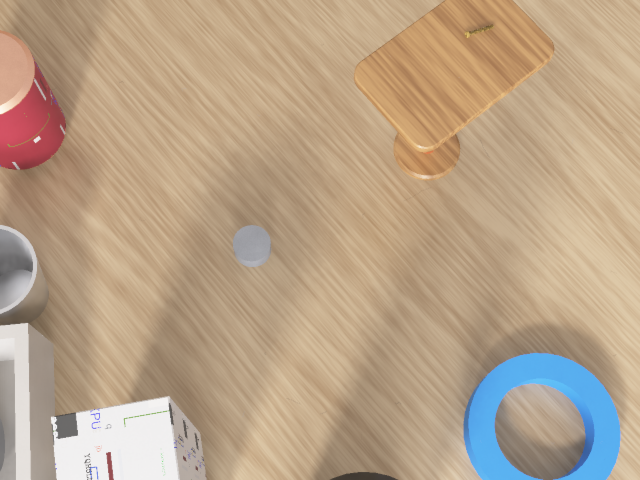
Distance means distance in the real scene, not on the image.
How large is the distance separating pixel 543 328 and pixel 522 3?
300 millimetres

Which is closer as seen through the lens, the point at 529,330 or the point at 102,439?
the point at 102,439

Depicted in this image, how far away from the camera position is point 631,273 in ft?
2.587

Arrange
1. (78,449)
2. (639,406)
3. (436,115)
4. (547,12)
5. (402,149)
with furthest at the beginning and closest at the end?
(547,12)
(402,149)
(639,406)
(436,115)
(78,449)

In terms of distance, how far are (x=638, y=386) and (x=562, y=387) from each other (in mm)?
66

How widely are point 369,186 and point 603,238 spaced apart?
200 millimetres

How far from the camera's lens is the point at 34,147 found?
77.2cm

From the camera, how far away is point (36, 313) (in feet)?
2.471

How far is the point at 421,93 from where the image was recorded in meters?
0.658

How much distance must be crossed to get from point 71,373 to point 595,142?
478mm

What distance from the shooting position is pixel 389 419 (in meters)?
0.747

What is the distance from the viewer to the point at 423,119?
65.2cm

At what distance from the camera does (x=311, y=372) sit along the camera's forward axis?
75.7 cm

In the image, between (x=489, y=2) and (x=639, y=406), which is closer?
(x=489, y=2)

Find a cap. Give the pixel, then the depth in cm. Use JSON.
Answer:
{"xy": [252, 246], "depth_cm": 77.1}

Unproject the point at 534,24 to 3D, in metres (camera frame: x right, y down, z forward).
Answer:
(0.152, -0.153, 0.677)

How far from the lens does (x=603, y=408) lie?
730 millimetres

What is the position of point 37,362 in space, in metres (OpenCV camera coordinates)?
(-0.208, 0.090, 0.704)
